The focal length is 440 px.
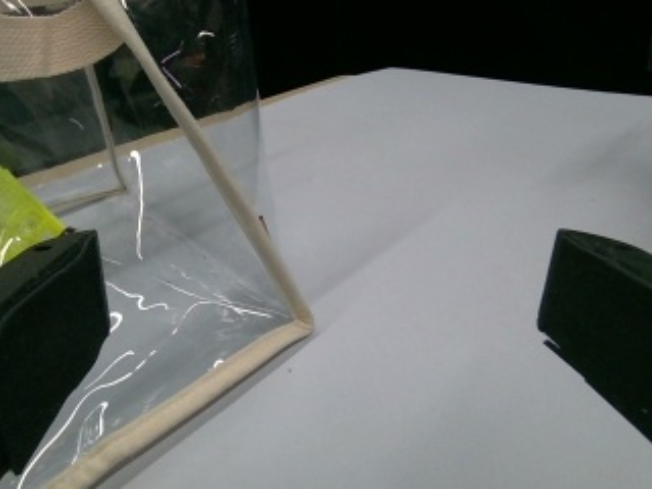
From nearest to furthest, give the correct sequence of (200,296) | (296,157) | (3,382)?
1. (3,382)
2. (200,296)
3. (296,157)

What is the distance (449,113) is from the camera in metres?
0.508

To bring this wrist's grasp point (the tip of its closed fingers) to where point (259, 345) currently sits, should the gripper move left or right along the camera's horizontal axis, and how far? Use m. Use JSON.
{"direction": "left", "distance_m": 0.033}

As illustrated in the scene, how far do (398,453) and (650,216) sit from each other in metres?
0.253

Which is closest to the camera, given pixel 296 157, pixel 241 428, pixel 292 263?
pixel 241 428

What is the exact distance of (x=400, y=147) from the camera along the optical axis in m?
0.424

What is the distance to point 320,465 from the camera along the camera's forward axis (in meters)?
0.163

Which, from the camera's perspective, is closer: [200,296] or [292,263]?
[200,296]

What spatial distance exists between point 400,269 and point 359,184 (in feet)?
0.391

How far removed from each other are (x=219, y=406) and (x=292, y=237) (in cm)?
13.6

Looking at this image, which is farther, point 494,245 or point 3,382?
point 494,245

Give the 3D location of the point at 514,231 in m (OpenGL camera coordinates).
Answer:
(0.122, 0.009, -0.296)

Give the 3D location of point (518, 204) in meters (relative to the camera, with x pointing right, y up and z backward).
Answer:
(0.137, 0.028, -0.327)

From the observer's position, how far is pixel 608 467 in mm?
163

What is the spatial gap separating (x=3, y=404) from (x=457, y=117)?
0.500 metres

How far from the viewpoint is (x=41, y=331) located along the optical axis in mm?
67

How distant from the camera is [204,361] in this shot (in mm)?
205

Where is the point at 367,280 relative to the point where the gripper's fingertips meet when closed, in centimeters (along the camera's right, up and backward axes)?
(2.2, -1.8, -14.5)

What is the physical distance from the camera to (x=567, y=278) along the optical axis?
88mm

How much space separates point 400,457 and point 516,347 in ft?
0.269

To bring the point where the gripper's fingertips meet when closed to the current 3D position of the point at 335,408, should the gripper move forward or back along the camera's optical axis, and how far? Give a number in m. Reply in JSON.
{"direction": "forward", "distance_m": 0.072}

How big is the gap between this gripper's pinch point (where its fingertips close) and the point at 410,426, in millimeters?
101

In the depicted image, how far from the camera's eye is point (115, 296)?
24.8 centimetres

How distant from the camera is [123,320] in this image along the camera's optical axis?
0.231 meters

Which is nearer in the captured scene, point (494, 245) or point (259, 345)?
point (259, 345)

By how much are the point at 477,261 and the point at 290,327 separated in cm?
12.3

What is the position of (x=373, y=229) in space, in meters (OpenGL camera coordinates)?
(0.032, 0.010, -0.304)
